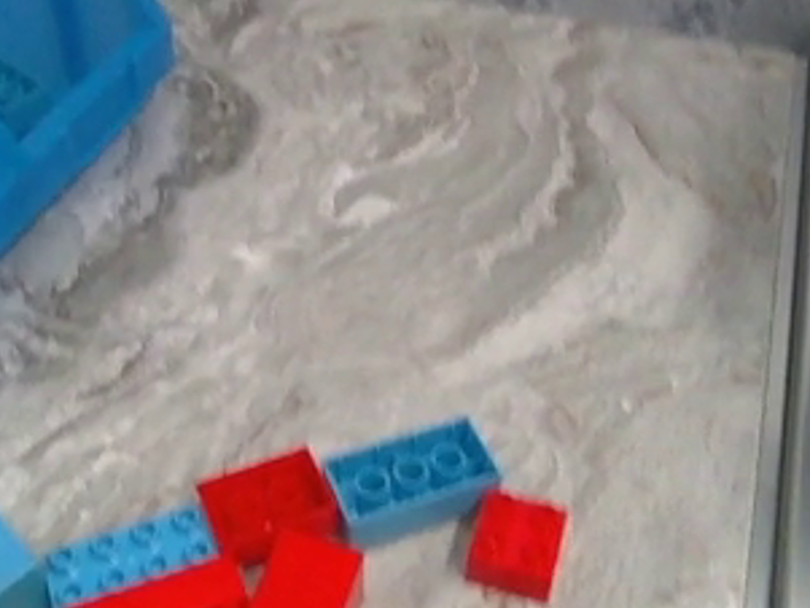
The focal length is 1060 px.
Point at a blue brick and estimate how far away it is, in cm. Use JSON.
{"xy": [407, 482], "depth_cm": 40.7}
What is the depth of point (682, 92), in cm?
62.4
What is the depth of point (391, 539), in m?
0.413
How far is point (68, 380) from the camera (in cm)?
48.6
